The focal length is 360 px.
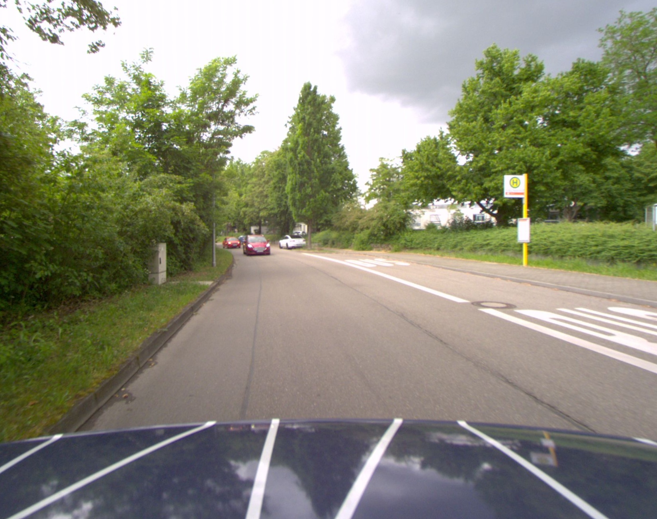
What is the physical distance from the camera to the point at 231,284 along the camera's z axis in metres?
12.2

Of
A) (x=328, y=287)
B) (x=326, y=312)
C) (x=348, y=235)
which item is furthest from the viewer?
(x=348, y=235)

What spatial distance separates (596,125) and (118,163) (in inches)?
809

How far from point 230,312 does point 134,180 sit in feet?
14.7

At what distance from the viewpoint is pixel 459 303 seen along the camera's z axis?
904cm

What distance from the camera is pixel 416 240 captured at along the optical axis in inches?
974

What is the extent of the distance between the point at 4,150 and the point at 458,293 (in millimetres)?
9903

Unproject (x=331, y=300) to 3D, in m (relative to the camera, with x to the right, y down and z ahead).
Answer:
(0.00, 1.03, 9.41)

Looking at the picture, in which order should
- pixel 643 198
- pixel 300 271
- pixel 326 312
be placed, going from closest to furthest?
pixel 326 312 → pixel 300 271 → pixel 643 198

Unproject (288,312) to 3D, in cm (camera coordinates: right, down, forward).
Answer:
(-95, 115, 802)

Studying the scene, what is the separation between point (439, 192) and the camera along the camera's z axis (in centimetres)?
2442

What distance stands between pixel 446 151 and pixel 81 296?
858 inches

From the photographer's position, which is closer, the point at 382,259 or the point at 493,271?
the point at 493,271

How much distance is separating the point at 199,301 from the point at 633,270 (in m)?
12.1

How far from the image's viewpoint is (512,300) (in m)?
9.27

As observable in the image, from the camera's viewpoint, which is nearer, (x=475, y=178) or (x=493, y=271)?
(x=493, y=271)

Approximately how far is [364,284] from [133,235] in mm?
7207

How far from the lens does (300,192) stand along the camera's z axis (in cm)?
2989

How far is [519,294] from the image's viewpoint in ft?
33.3

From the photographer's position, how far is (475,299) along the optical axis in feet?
31.0

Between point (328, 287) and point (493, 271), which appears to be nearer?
point (328, 287)

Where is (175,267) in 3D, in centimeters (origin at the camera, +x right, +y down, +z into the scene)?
(-536, 29, 1192)

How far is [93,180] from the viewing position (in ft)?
16.8
